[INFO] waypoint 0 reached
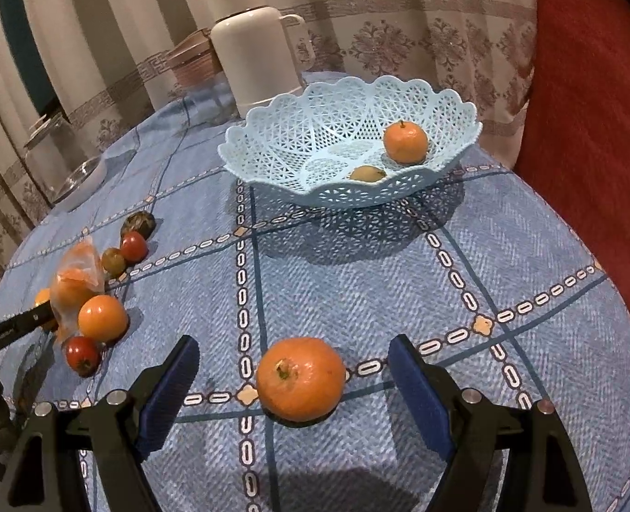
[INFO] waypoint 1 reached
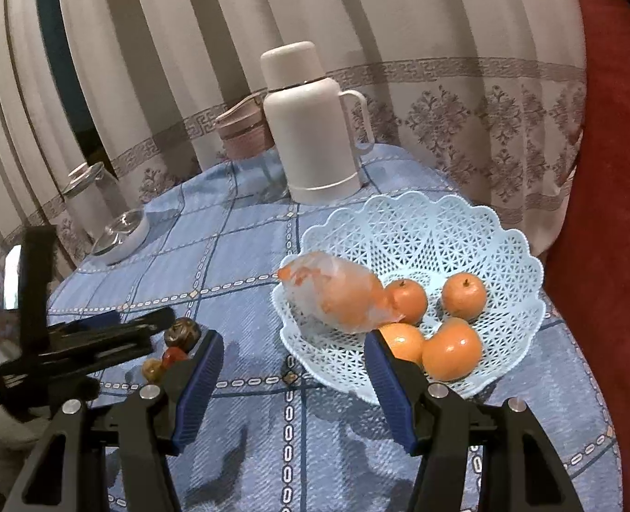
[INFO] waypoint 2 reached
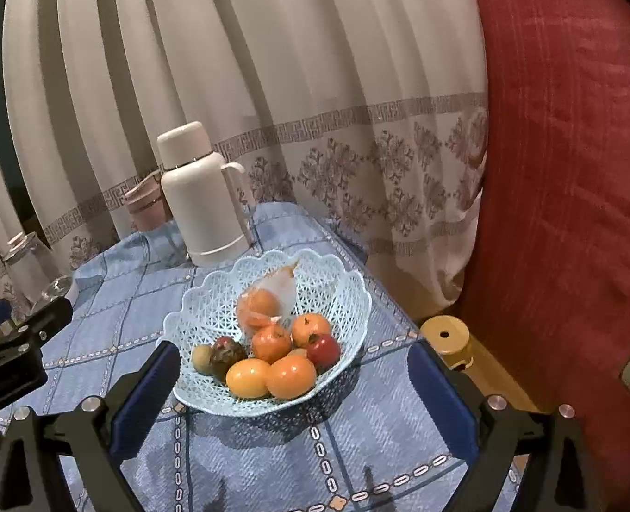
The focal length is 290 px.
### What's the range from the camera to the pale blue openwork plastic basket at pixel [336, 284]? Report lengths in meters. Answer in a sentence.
Its depth is about 0.309 m.

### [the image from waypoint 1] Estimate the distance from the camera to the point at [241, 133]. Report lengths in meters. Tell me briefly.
Approximately 0.397 m.

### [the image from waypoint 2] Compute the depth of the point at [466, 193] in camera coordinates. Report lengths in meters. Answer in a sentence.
It's 0.841 m away.

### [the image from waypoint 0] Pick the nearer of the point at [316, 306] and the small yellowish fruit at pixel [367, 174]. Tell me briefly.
Should be the point at [316, 306].

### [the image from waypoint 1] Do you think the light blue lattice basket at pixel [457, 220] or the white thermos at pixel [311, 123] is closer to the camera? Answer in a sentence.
The light blue lattice basket is in front.

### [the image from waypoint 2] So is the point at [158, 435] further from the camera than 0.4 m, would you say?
No.

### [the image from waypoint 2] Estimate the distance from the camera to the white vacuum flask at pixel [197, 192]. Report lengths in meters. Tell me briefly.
0.420 m from the camera.

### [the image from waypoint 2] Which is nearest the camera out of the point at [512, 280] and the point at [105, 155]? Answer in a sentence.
Pretty sure it's the point at [105, 155].

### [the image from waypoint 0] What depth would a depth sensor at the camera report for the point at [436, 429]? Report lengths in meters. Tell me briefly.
Somewhere near 0.065 m.

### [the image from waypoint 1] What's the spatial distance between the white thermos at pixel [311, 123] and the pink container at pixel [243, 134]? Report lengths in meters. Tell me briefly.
~0.108 m

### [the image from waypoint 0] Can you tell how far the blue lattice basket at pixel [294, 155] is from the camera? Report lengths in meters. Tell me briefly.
0.275 m or so.

